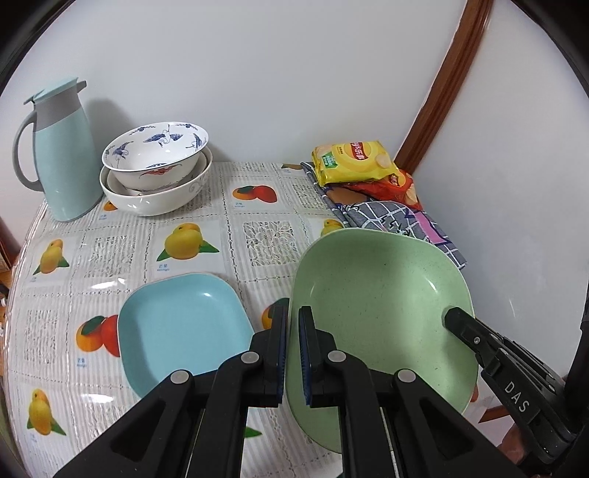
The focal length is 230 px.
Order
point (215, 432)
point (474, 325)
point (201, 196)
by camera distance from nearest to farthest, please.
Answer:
point (215, 432) < point (474, 325) < point (201, 196)

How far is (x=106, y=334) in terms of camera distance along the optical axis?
0.616 feet

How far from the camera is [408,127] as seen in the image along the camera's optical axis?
0.540 m

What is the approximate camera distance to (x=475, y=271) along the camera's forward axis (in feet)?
1.528

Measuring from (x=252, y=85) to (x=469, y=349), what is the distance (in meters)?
0.508

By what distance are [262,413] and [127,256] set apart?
0.264 metres

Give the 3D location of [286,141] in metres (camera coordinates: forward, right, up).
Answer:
(0.477, -0.010, 0.264)

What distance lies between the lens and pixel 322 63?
34.1 centimetres

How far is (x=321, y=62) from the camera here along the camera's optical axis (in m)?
0.338

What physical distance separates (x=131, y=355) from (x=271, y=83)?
498mm

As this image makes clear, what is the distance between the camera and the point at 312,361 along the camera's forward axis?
7.3cm

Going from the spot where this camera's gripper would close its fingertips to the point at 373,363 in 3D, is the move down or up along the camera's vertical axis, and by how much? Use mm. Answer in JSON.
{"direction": "down", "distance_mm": 40}

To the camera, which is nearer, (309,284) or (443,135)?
(309,284)

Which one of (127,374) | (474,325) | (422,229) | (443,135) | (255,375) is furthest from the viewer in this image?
(443,135)

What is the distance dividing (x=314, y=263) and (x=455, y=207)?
59.3 centimetres

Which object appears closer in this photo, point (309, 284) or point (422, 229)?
point (309, 284)

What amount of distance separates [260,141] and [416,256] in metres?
0.420

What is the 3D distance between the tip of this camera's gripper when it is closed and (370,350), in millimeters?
65

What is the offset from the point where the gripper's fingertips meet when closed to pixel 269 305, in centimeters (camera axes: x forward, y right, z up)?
(14.8, -2.6, -2.7)

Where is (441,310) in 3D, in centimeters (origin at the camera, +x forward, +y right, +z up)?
(15.1, 12.3, -4.5)

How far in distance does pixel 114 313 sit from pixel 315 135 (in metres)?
0.532

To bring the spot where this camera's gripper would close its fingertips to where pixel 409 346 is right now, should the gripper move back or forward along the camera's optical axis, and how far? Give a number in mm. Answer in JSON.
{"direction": "forward", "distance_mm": 19}

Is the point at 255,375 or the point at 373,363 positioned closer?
the point at 255,375

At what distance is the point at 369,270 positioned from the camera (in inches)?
6.57

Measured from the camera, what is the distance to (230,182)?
16.10 inches

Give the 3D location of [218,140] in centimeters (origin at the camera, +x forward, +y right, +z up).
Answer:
(41.7, -15.2, 24.5)

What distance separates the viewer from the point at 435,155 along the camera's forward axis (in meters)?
0.532
